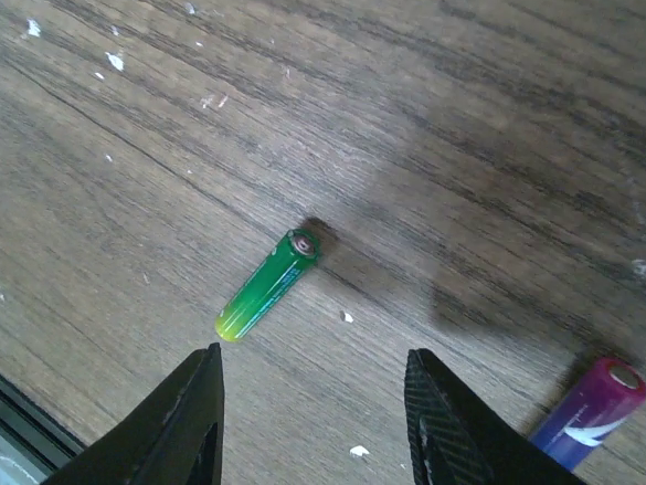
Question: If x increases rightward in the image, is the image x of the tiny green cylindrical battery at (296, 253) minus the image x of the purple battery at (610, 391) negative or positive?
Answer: negative

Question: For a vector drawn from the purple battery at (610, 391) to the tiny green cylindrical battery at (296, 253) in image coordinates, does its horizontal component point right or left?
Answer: left

